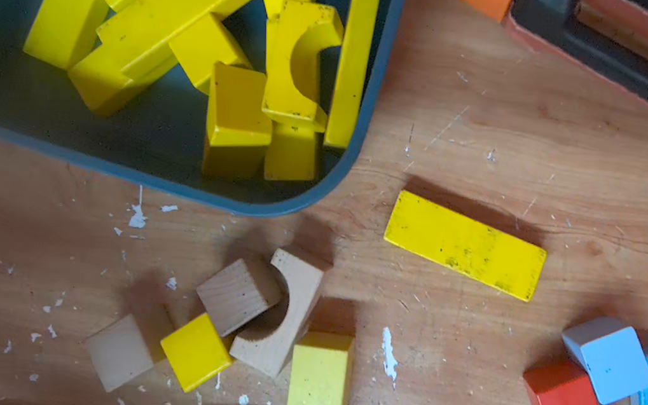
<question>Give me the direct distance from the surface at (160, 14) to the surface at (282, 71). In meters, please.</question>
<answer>I'd say 0.084 m.</answer>
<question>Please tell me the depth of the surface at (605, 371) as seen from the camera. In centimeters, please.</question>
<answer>The surface at (605, 371) sits about 19.8 cm away.</answer>
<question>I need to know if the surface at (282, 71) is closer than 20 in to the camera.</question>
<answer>Yes.</answer>
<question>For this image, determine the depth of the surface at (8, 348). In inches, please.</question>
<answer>12.1 in.</answer>
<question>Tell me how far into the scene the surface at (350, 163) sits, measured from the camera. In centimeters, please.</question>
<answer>The depth is 19.9 cm.</answer>
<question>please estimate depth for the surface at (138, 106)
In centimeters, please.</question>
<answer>The surface at (138, 106) sits about 29.4 cm away.</answer>
